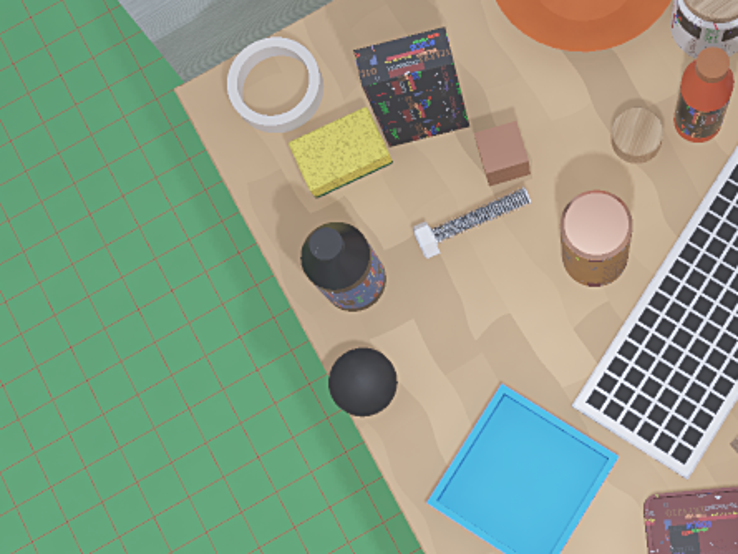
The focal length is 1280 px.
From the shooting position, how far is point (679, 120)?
124.5 centimetres

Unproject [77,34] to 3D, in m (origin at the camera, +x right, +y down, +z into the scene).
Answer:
(-0.464, -0.389, 2.094)

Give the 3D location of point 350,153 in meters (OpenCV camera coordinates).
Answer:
(-0.018, -0.124, 1.293)

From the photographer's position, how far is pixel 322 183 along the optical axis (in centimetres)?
129.1

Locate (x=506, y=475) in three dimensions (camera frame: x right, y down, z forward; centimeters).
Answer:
(13.3, 19.1, 122.5)

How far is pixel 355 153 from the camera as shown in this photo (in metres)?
1.29

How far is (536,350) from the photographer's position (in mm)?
1250

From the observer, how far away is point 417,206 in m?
1.30

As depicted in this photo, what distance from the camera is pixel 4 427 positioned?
1965mm

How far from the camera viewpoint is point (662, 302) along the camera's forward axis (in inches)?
48.18

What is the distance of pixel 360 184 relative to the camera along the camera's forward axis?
1.32 meters

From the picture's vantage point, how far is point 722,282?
1.22 metres
